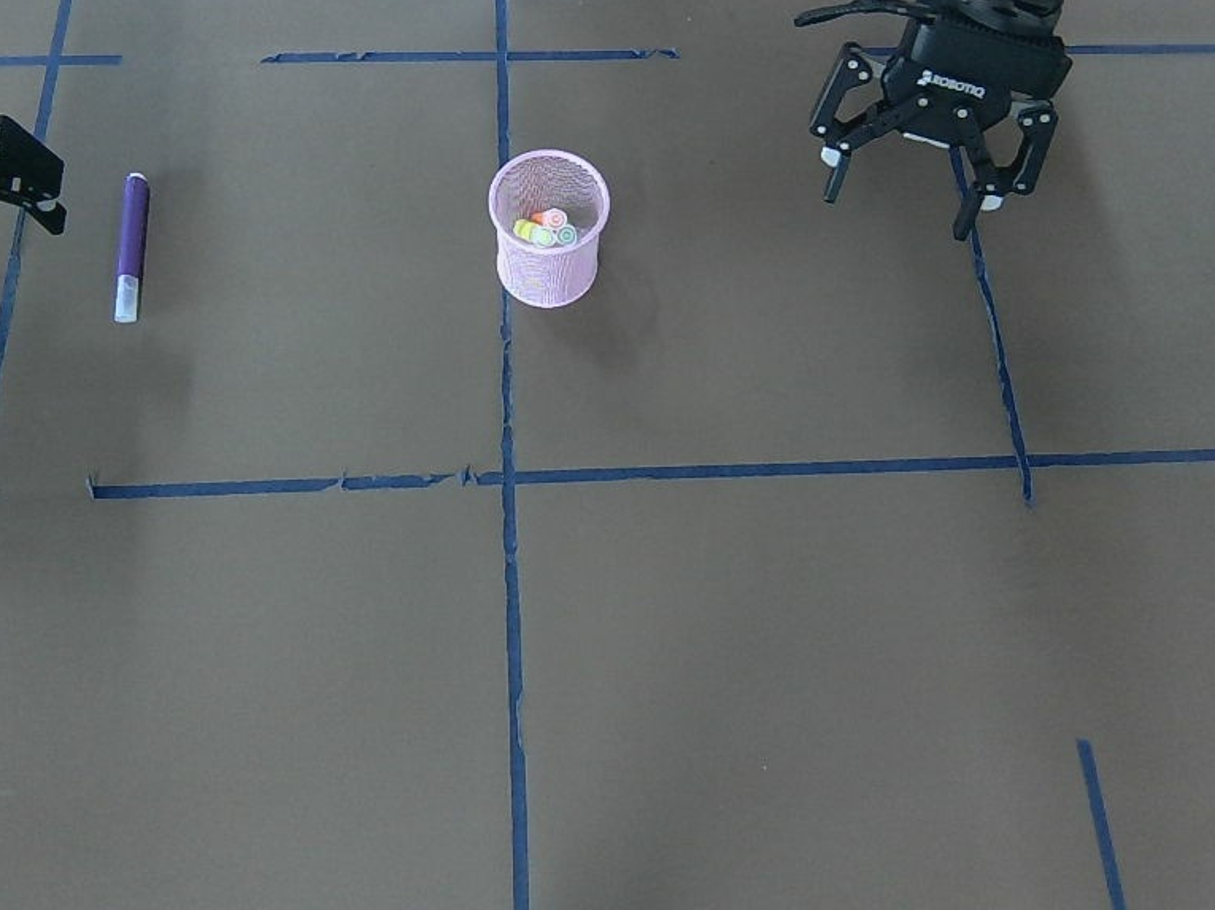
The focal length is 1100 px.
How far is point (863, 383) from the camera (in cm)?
88.1
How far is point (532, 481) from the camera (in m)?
0.834
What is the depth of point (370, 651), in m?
0.781
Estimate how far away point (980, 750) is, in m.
0.769
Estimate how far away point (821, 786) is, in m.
0.753
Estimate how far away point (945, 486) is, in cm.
84.7
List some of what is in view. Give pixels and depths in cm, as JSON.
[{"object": "purple highlighter pen", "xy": [134, 243], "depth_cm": 88.8}]
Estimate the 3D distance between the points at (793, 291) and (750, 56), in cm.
24.4
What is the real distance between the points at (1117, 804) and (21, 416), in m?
0.842
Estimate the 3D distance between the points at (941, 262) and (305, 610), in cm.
58.2
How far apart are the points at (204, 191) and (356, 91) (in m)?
0.159
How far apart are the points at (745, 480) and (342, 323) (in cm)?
34.4
